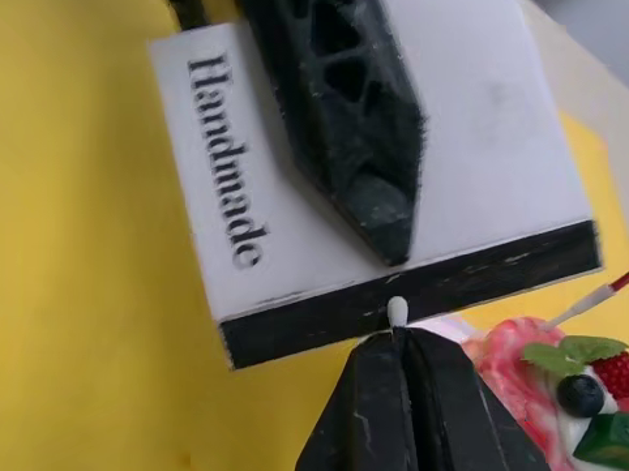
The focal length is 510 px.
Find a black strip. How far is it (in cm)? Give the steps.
Location: (460, 282)
Edges: (228, 346), (595, 244)
Size in pixels = sqrt((595 - 228)^2 + (346 - 244)^2) = 381 px
Actual size ≈ 8.3 cm
Distance from the camera = focal length * actual size / size in pixels = 510 * 8.3 / 381 = 11.1 cm
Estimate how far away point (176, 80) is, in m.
0.11
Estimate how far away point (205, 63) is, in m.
0.11
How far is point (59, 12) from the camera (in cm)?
18.0
